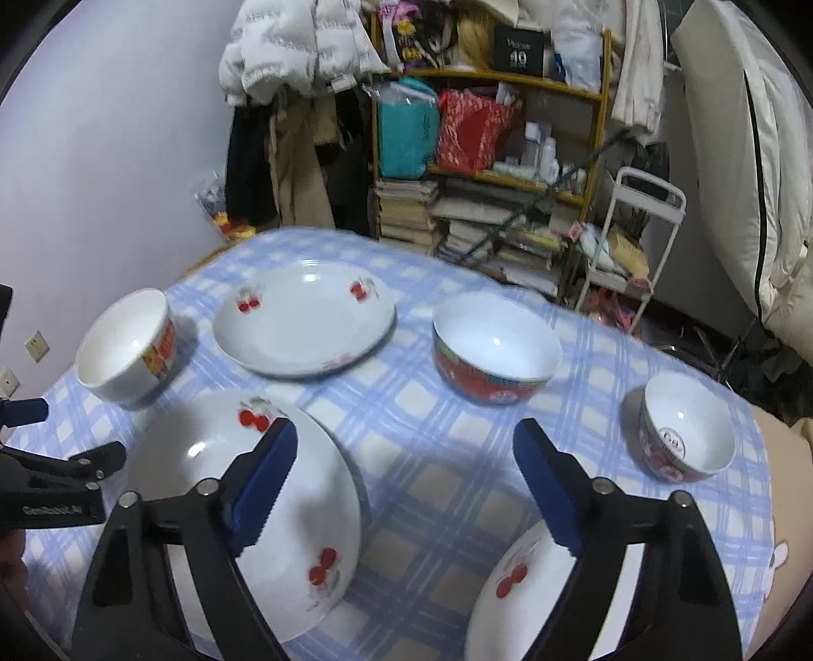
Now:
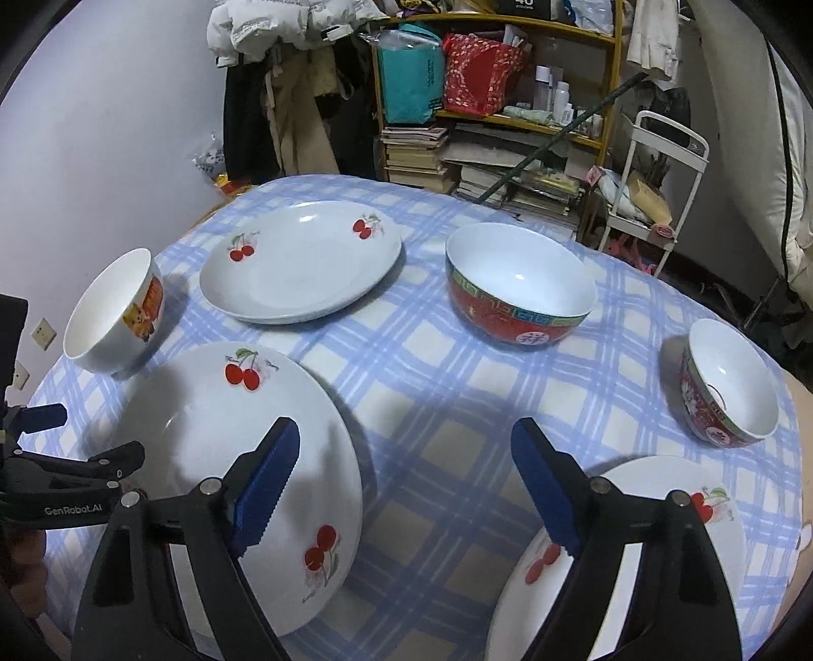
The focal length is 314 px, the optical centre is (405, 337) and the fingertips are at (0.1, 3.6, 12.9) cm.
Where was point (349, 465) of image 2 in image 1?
[351, 497]
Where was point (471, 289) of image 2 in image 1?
[452, 357]
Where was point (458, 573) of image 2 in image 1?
[440, 588]
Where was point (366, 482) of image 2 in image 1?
[363, 512]
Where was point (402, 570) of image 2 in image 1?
[392, 585]
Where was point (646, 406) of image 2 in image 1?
[605, 451]
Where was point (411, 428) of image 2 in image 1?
[400, 470]
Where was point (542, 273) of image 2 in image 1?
[515, 339]
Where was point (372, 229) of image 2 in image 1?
[368, 293]
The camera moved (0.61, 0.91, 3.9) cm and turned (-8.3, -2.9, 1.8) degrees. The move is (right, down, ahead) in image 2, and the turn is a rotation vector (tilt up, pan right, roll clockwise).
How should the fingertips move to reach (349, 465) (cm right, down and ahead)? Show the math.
Same point in image 1: (351, 497)
Lens distortion: too large to triangulate
Depth by eye ~ 14.3 cm
Right of the camera ~ -2.7 cm
Down from the camera ~ 6.3 cm
Offset = (right, down, depth) - fingertips = (-2.7, 6.3, 14.3) - (0.1, 3.6, 12.9) = (-2.8, 2.7, 1.4) cm
Is that point where the fingertips would close? no
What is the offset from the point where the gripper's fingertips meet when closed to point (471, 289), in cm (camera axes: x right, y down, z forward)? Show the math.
Same point in image 1: (452, 357)
Lens distortion: small
Corrected for the turn = (452, 357) rotated by (8.3, 2.9, -1.8) degrees = (468, 310)
Disparity in y = 310 - 289 = 21 px
Pixels from centre = 310 - 337 = -27 px
Depth = (focal length * move down - pixels from centre * move ahead) / disparity = (314 * 0.91 - (-27) * 3.9) / 21 = (285.74 - (-105.3)) / 21 = 391.04 / 21 = 18.6 cm
Right of the camera = (x - centre x) * depth / focal length = (471 - 405) * 18.6 / 314 = 3.9 cm
Down from the camera = (y - centre y) * depth / focal length = (289 - 337) * 18.6 / 314 = -2.8 cm
Offset = (right, down, depth) - fingertips = (3.9, -2.8, 18.6) - (0.1, 3.6, 12.9) = (3.8, -6.4, 5.7) cm
Is that point where the fingertips would close? no
